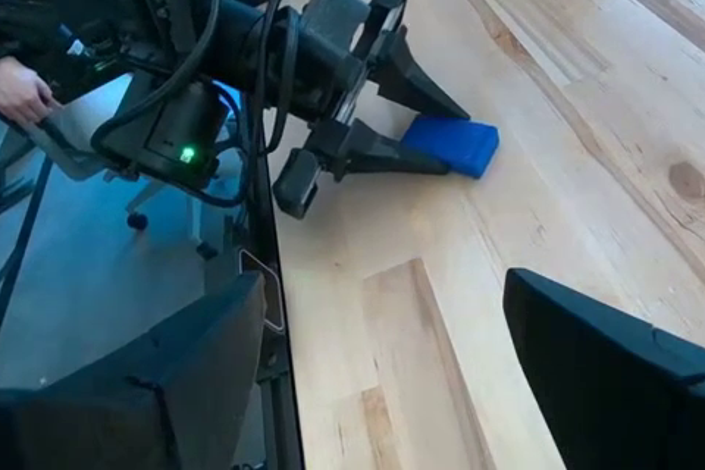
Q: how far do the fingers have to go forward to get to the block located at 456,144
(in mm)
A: Roughly 223 millimeters.
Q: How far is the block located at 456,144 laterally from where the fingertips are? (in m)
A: Right by 0.062 meters.
